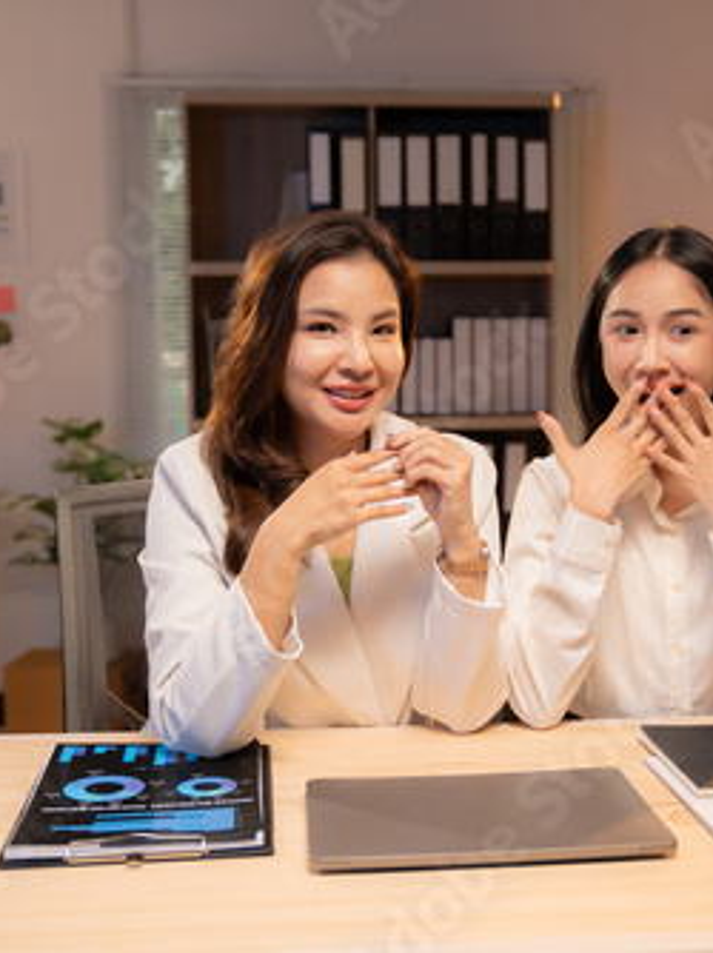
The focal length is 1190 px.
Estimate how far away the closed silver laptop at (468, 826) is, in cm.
104.3
